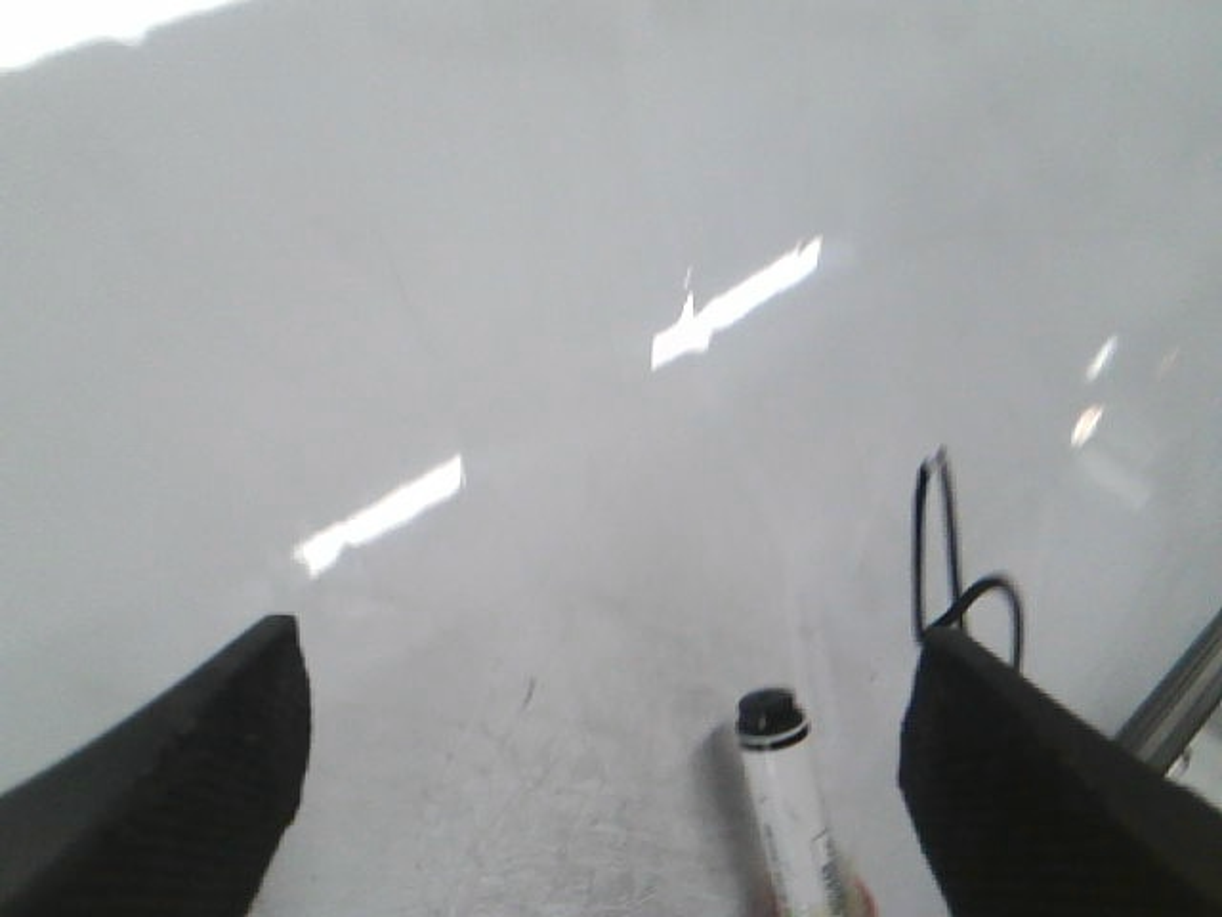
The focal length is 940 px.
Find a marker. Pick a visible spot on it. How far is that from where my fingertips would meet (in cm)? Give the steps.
Where the fingertips would meet: pixel (609, 687), depth ≈ 11.6 cm
Marker: pixel (774, 730), depth ≈ 20.9 cm
Ahead = object depth − fingertip depth = 20.9 − 11.6 = 9.3 cm
Right of the fingertips ≈ 3.6 cm
Down from the fingertips ≈ 3.6 cm
Distance = √(ahead² + right² + down²) = √(9.3² + 3.6² + 3.6²) = 10.6 cm
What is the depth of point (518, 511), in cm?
20.9
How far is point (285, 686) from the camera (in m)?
0.105
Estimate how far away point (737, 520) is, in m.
0.238
